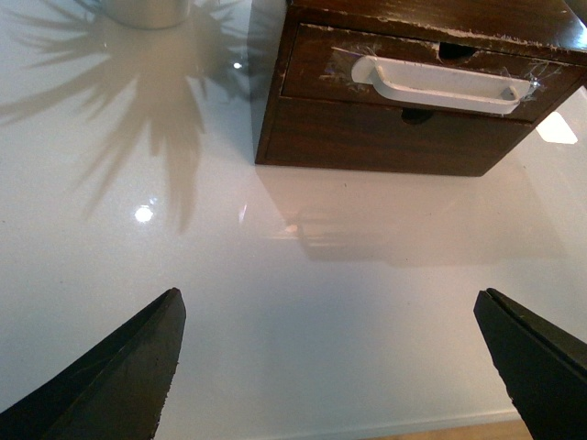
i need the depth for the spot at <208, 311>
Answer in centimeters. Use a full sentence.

The camera is separated from the spot at <208, 311> by 36.8 cm.

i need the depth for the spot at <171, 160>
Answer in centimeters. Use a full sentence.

The camera is separated from the spot at <171, 160> by 44.9 cm.

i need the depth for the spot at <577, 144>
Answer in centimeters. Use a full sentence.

The camera is separated from the spot at <577, 144> by 67.1 cm.

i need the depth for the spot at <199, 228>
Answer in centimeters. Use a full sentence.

The camera is separated from the spot at <199, 228> by 41.1 cm.

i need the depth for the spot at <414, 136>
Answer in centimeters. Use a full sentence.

The camera is separated from the spot at <414, 136> by 44.4 cm.

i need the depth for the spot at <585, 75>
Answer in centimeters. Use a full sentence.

The camera is separated from the spot at <585, 75> by 39.6 cm.

